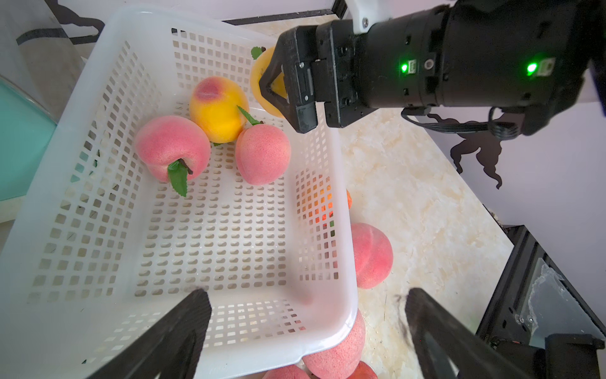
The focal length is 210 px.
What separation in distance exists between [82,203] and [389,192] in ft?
1.400

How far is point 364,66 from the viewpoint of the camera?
150 mm

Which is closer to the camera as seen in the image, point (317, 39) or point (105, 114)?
point (317, 39)

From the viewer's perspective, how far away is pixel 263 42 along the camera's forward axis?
11.55 inches

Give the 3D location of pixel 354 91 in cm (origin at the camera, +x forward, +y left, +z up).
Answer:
(15.9, -3.7, 6.4)

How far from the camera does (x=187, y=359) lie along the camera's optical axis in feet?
0.264

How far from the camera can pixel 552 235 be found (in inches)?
19.66

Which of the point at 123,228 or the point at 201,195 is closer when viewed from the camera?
the point at 123,228

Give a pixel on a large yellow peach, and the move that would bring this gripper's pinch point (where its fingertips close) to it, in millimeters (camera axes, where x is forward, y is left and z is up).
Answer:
[259, 74], offset (115, 45, 150)

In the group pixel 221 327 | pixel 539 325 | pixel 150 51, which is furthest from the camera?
pixel 539 325

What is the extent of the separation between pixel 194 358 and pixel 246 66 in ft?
1.069

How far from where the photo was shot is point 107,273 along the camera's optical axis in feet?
0.674

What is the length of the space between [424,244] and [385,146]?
0.655ft

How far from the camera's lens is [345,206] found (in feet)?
0.801

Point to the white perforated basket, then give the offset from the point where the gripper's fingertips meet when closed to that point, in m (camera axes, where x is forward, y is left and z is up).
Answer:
[324, 331], offset (0.095, -0.018, -0.075)

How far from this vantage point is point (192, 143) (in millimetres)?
240

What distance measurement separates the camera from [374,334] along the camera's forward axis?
1.008 feet

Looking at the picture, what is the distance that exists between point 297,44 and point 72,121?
196mm

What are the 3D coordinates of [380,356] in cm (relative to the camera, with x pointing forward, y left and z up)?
(29.9, -10.6, -23.1)
